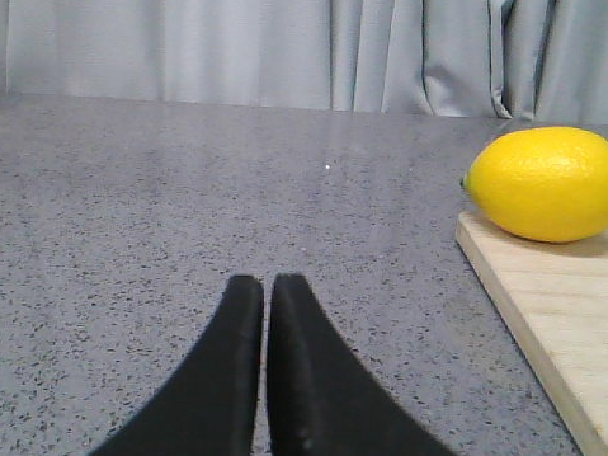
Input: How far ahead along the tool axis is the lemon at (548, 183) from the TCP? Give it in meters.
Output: 0.211 m
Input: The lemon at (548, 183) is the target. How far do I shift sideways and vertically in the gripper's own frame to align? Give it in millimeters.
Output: 155 mm to the right and 68 mm down
